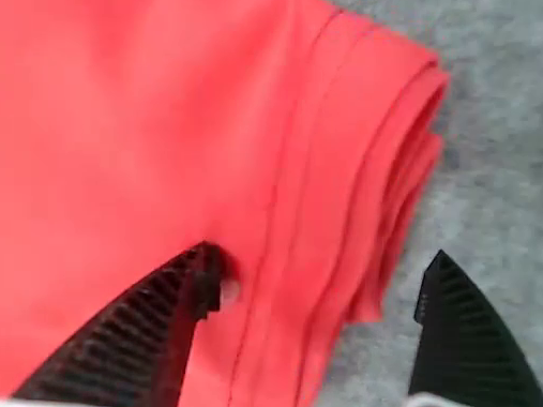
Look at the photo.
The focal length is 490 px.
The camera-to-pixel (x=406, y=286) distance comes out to 145 mm.
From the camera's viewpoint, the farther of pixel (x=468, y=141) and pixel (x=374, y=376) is pixel (x=374, y=376).
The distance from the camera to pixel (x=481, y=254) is 137 mm.
